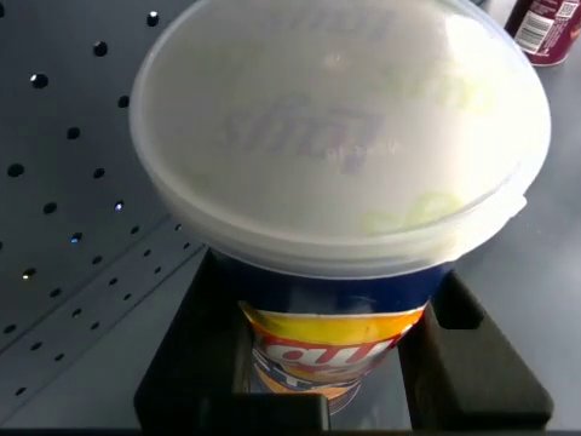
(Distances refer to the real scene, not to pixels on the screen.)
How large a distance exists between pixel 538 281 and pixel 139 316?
0.268 m

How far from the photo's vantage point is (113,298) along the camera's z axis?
9.84 inches

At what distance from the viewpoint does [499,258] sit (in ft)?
0.898

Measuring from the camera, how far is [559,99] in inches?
14.48

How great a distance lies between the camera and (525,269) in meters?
0.268

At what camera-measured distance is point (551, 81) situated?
1.257 feet

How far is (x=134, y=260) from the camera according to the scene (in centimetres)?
24.7

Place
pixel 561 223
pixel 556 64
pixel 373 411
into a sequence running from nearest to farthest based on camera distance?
1. pixel 373 411
2. pixel 561 223
3. pixel 556 64

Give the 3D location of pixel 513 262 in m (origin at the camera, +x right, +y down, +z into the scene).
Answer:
(0.155, 0.031, 0.272)

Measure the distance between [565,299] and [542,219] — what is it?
6.4 centimetres

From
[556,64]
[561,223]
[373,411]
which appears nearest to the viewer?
[373,411]

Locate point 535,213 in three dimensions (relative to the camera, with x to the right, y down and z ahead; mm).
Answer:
(184, -3, 294)

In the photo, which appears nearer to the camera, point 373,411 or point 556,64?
point 373,411

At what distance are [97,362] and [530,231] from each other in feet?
1.016

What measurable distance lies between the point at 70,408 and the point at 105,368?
0.027 m

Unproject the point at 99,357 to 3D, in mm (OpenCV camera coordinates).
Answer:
(-121, 89, 247)

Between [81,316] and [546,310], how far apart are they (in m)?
0.292

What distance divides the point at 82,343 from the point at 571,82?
1.556 ft

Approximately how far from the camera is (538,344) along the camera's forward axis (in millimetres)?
238

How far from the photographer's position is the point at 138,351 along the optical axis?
0.248 metres

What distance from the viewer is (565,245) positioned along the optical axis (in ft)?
0.913

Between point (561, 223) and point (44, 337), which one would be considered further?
point (561, 223)
